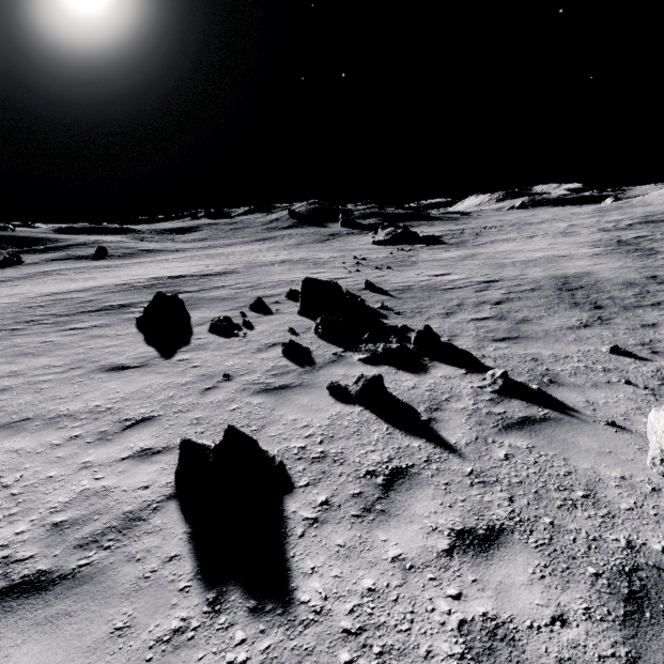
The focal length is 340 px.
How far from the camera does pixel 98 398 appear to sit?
6.50m

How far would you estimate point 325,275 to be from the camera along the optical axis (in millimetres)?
21104

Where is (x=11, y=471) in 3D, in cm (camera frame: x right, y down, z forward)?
(-410, 178, 444)

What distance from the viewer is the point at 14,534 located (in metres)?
3.42

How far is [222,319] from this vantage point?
11.1 metres

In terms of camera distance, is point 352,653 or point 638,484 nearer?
point 352,653

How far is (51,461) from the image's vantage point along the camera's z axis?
461 centimetres

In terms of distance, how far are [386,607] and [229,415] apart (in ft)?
12.2

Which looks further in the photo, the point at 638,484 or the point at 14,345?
the point at 14,345

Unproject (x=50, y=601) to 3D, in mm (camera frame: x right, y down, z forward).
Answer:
(-2203, 2110, 2728)

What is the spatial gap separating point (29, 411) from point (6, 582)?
424 cm

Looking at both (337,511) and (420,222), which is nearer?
(337,511)

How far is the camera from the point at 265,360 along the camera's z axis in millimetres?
8003

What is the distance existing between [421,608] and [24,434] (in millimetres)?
6102

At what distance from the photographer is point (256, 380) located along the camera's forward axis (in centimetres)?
694

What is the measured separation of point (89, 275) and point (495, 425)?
112 ft

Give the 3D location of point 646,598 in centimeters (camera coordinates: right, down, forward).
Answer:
(237, 200, 258)

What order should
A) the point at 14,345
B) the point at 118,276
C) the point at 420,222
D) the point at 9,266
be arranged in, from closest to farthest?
the point at 14,345 < the point at 118,276 < the point at 9,266 < the point at 420,222

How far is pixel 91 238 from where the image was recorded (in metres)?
69.1

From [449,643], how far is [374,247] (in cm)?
3958

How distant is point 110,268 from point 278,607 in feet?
124

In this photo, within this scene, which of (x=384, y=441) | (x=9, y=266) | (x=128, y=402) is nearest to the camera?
(x=384, y=441)

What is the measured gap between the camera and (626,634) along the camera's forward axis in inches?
92.7
